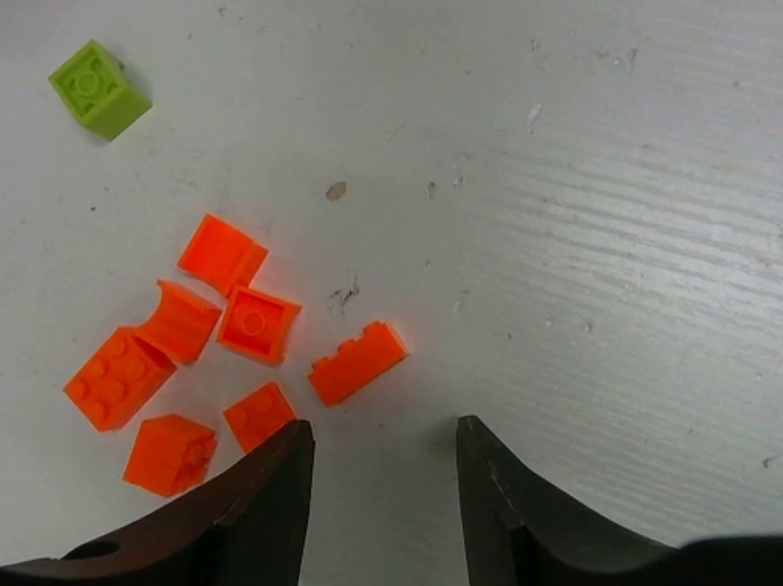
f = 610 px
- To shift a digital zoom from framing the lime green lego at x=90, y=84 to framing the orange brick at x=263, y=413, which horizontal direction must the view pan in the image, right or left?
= right
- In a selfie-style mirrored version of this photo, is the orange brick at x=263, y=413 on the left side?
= no
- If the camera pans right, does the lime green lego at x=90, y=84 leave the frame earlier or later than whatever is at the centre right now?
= earlier
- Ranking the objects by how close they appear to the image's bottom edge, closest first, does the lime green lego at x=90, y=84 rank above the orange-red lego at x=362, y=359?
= no
